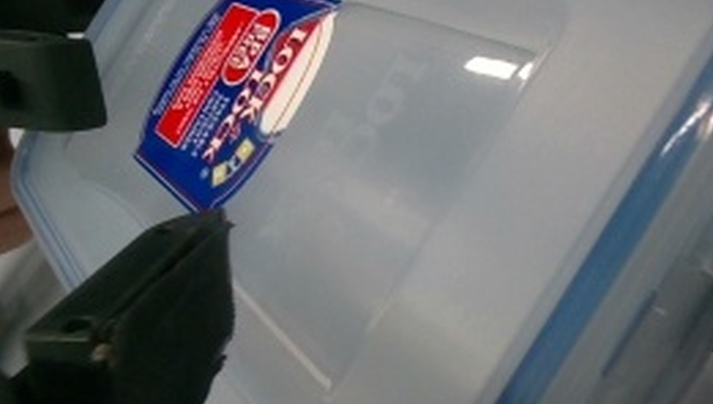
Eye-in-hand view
The camera depth at the container near [449, 165] is 0.09 meters.
Seen from the camera, the spot at pixel [331, 105] lies at a depth of 0.11 meters.
Seen from the camera, of the spot at pixel [386, 121] and the spot at pixel [307, 45] the further one is the spot at pixel [307, 45].
The direct distance between the container near [449, 165] and the spot at pixel [307, 45] works out to 0.05 meters.
Of the spot at pixel [564, 334] and the spot at pixel [12, 75], the one in front from the camera's view is the spot at pixel [564, 334].
The camera sees the spot at pixel [17, 99] at a depth of 0.15 meters.
